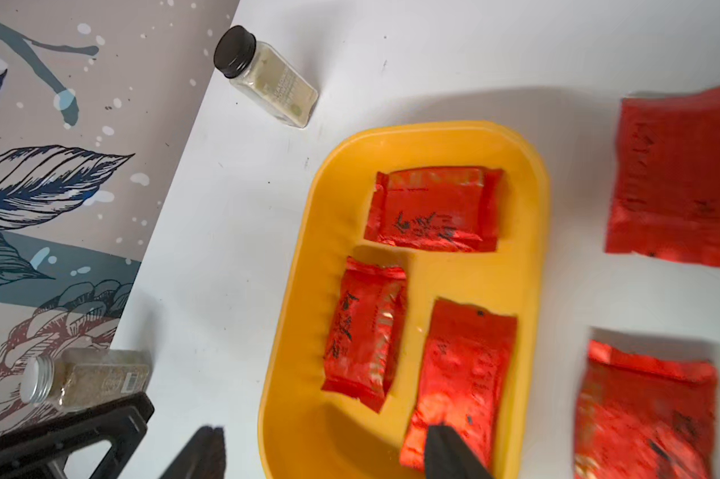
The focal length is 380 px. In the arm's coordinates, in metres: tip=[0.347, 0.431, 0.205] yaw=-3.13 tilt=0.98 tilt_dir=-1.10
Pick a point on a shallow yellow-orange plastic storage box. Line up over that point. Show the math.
Shallow yellow-orange plastic storage box: at (328, 446)
Going straight down, the gripper lands at: (488, 412)
Offset right in the picture ≈ -0.119 m
Offset up in the picture ≈ -0.026 m
Picture right, in the arm's axes = (cos(yaw), sin(yaw)) = (cos(-3.13), sin(-3.13)) = (-1.000, -0.012)
Picture up, in the arm's axes = (-sin(yaw), cos(yaw)) = (0.012, -1.000)
Move = offset right × picture right + offset up × picture up = -0.119 × (-1.000, -0.012) + (-0.026) × (0.012, -1.000) = (0.119, 0.027) m
Goal = tip + move = (0.347, 0.431) + (0.119, 0.027) = (0.466, 0.458) m
Length of the move = √(0.119² + 0.027²) = 0.122 m
Lined up before the move (within 0.02 m)? 0.122 ≥ 0.02, so no
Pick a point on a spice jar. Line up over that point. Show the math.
Spice jar: at (257, 70)
Going straight down, the gripper lands at: (488, 412)
Offset right in the picture ≈ -0.141 m
Offset up in the picture ≈ 0.262 m
Picture right, in the arm's axes = (cos(yaw), sin(yaw)) = (cos(-3.13), sin(-3.13)) = (-1.000, -0.012)
Picture up, in the arm's axes = (-sin(yaw), cos(yaw)) = (0.012, -1.000)
Move = offset right × picture right + offset up × picture up = -0.141 × (-1.000, -0.012) + 0.262 × (0.012, -1.000) = (0.144, -0.260) m
Goal = tip + move = (0.347, 0.431) + (0.144, -0.260) = (0.491, 0.171) m
Length of the move = √(0.144² + (-0.260)²) = 0.297 m
Lined up before the move (within 0.02 m)? 0.297 ≥ 0.02, so no
